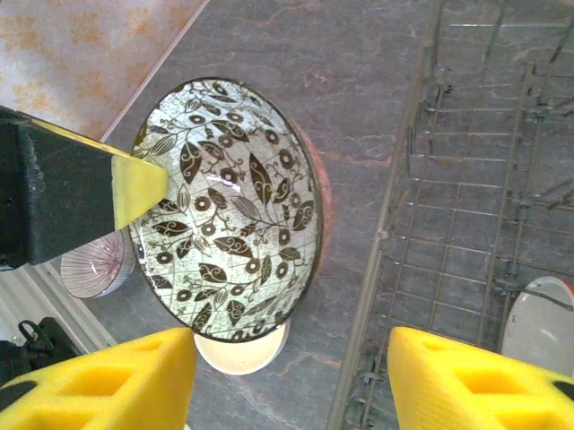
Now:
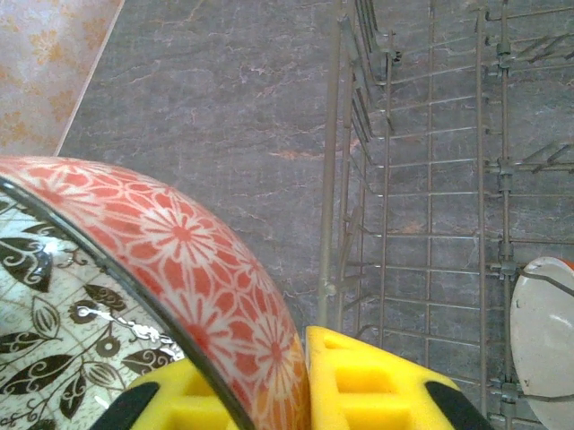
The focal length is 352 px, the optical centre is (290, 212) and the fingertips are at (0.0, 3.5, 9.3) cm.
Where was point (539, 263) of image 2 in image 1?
[540, 283]
